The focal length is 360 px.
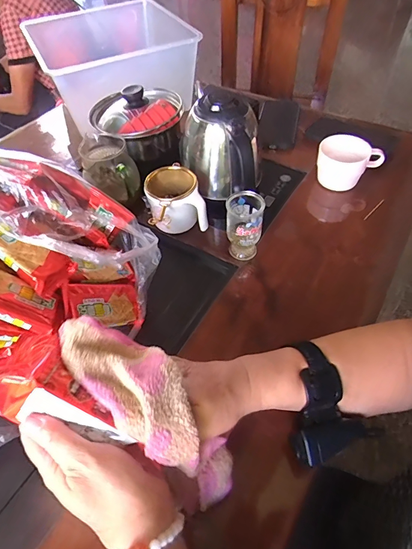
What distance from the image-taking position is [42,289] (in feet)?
1.199

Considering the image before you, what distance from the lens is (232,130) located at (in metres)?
0.494

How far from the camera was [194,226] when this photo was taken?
53.4 cm

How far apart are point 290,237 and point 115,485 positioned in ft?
1.324

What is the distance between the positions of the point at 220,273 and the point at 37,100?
1222mm

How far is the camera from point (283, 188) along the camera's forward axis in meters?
0.627

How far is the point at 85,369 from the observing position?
0.922 ft

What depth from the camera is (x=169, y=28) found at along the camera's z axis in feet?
2.742

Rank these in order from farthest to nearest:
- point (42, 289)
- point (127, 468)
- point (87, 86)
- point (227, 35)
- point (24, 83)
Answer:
point (227, 35) → point (24, 83) → point (87, 86) → point (42, 289) → point (127, 468)

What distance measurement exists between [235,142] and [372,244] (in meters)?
0.250

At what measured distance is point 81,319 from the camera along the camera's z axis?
30.6 cm

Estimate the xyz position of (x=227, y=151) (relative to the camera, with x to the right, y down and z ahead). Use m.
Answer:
(0.033, -0.183, 0.532)

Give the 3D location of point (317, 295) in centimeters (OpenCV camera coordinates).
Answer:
(15.0, 2.9, 48.1)

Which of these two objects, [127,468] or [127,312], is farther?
[127,312]

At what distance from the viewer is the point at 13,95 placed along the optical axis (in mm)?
1315

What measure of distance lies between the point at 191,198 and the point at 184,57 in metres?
0.357

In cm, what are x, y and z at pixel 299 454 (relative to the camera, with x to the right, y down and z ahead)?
(8.6, 16.6, 32.8)

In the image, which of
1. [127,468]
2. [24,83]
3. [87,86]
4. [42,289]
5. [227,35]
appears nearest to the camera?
[127,468]

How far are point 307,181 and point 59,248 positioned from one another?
430mm

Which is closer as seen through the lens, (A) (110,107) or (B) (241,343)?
(B) (241,343)

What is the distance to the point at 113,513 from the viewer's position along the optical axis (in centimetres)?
24.4

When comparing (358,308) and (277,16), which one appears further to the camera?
(277,16)

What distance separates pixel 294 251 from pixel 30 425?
0.396 metres
